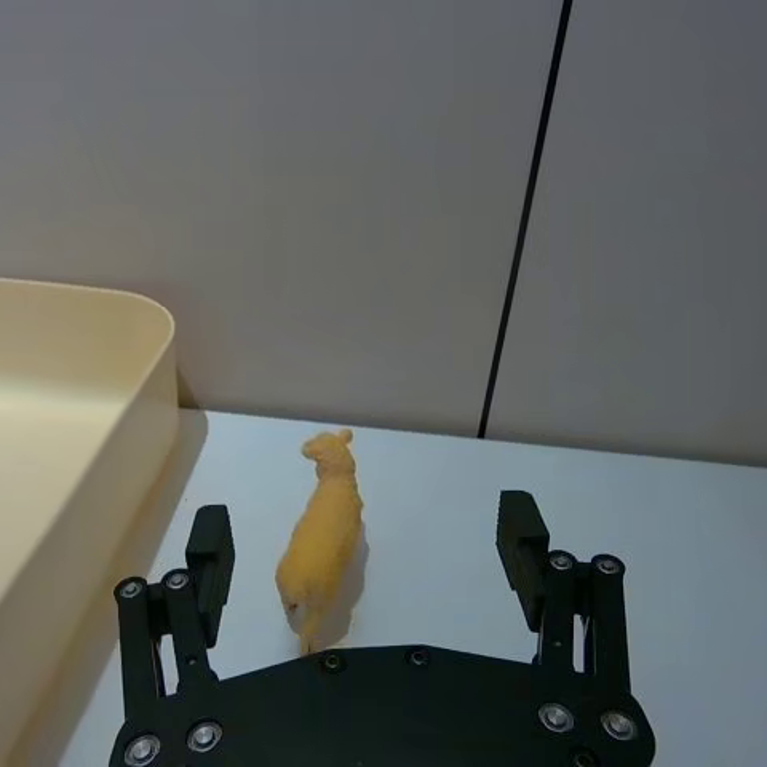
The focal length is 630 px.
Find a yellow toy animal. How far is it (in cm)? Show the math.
Position in the image: (325, 539)
Edge pixels: (293, 535), (356, 548)
Span in pixels = √((356 - 293)² + (548 - 535)²) = 64 px
True span ≈ 2.8 cm
Depth = focal length · true span / span in pixels = 630 · 2.8 / 64 = 27.6 cm
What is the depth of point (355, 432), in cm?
40.7
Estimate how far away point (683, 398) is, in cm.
37.2
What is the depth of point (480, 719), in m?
0.102
